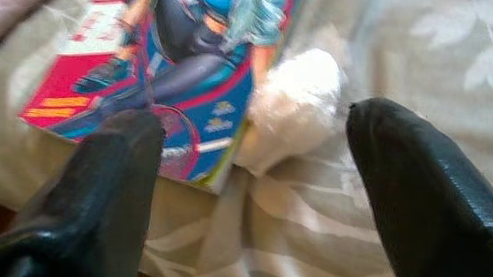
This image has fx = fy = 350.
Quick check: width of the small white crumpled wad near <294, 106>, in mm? approximately 46 mm
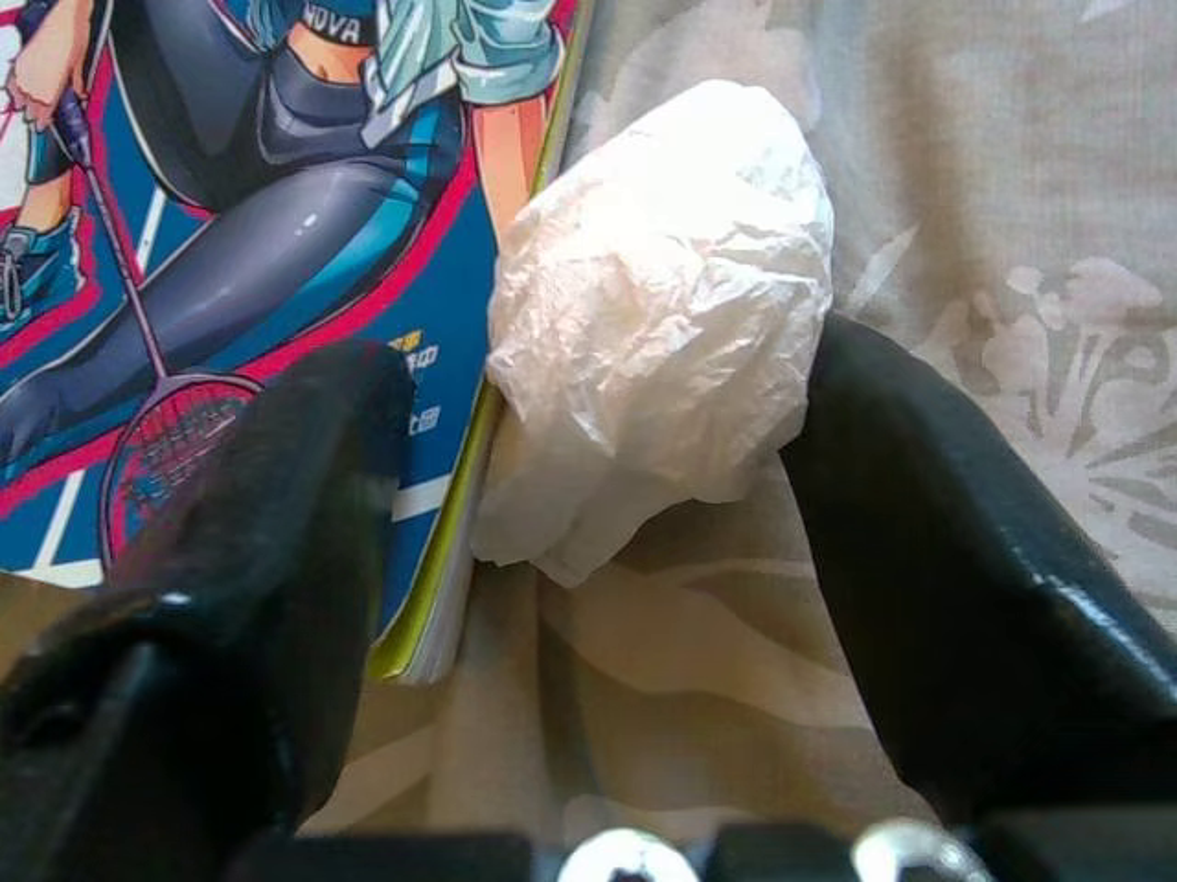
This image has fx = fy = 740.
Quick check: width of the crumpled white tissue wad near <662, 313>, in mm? approximately 40 mm
